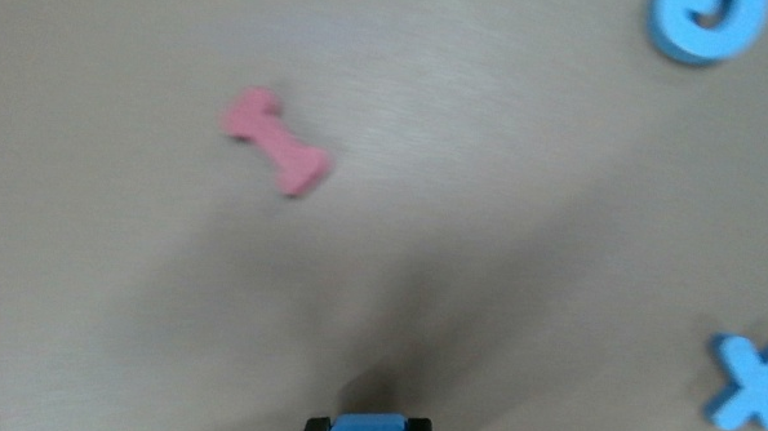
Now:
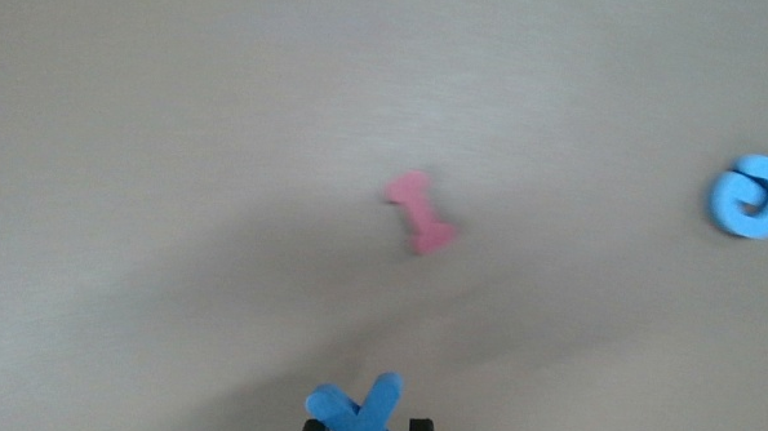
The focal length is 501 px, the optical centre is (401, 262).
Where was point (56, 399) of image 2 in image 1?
out of view
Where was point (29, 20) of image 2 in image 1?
out of view
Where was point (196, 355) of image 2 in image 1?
[74, 395]
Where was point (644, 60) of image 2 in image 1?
out of view
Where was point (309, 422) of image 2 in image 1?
on the gripper
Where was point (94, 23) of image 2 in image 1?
out of view
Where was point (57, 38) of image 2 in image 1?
out of view
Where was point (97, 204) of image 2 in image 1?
out of view
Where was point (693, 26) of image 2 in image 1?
out of view
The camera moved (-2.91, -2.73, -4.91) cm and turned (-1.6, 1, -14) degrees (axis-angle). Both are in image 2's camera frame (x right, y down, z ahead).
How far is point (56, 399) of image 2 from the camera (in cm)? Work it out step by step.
Match in image 1: out of view, so can't triangulate
Depth by eye: about 20.7 cm
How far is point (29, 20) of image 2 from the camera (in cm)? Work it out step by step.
Match in image 1: out of view, so can't triangulate
Depth by eye: about 18.5 cm
